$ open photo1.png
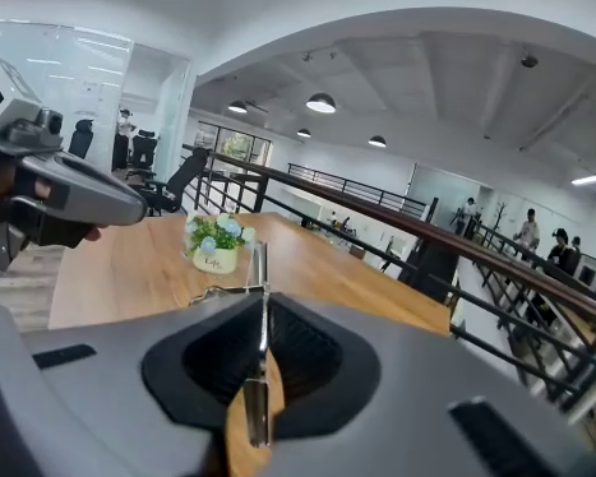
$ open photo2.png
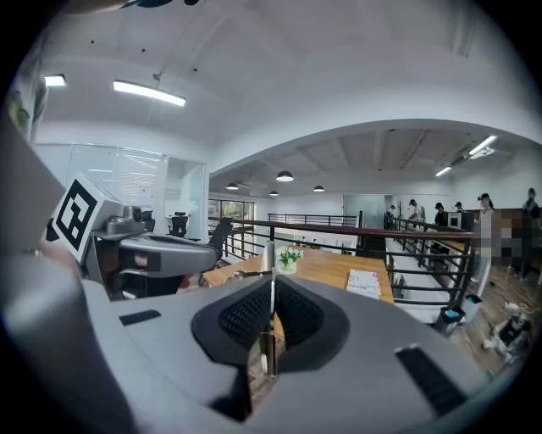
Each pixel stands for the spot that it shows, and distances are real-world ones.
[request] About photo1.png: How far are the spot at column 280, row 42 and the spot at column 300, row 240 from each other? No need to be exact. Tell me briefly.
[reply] ~69 inches
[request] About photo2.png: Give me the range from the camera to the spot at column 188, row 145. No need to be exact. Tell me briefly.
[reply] About 104 inches.
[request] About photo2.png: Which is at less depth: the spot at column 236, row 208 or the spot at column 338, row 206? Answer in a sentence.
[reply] The nearer one is the spot at column 338, row 206.
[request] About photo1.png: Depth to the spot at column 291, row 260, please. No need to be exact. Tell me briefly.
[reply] 28 inches from the camera.
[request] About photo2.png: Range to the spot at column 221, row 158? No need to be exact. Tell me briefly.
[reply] Around 114 inches.
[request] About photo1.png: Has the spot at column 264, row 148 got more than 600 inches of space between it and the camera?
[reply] No.
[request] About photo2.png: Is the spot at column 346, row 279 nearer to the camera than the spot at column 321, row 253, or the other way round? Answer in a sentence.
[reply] That's the spot at column 346, row 279.
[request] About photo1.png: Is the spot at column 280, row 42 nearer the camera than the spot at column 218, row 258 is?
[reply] No.
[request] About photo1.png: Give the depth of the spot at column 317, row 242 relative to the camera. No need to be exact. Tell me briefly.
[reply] About 36 inches from the camera.
